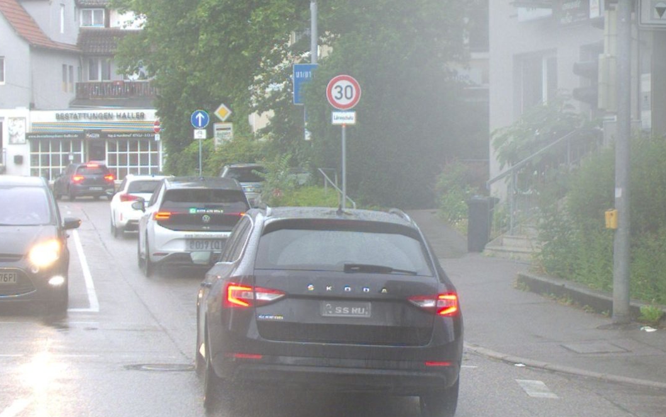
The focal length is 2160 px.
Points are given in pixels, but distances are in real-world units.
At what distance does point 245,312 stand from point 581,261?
1446 centimetres

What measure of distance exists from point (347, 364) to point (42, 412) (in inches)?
91.6

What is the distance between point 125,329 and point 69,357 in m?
3.16

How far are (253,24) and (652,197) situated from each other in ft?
79.8

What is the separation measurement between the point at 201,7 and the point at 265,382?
127ft

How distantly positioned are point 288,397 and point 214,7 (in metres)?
35.7

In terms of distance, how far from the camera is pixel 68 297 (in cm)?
2484

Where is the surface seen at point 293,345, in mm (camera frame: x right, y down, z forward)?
(-255, 873, 13833)

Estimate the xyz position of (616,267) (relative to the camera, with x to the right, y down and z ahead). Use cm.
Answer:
(337, 70, 2571)

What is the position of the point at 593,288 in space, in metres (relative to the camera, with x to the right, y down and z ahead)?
(3.07, 0.94, 25.48)

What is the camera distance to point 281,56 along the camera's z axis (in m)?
59.8

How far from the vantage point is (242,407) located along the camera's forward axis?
13943mm

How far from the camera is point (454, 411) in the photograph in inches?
570

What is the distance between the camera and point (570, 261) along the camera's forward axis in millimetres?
28148

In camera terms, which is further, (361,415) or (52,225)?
(52,225)

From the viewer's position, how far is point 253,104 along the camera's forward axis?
6573cm

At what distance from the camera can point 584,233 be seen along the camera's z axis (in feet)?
91.9

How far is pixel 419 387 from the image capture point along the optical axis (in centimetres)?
1398

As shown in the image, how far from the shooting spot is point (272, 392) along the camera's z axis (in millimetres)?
13873
